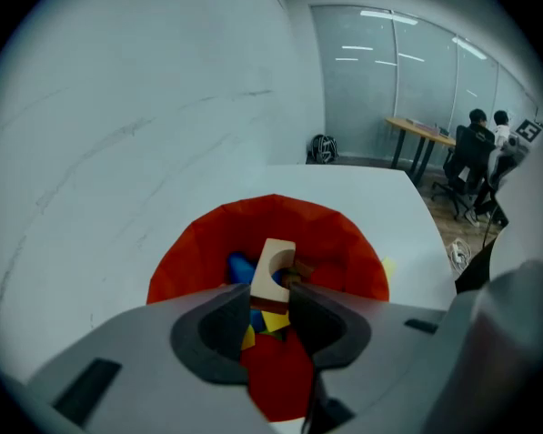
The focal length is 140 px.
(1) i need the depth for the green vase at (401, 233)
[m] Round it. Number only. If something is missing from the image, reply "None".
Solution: None
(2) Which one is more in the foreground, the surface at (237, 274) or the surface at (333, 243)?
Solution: surface at (333, 243)
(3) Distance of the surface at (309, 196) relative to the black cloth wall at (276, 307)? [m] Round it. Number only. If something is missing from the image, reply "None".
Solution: None
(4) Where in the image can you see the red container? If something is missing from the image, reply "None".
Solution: (340, 248)
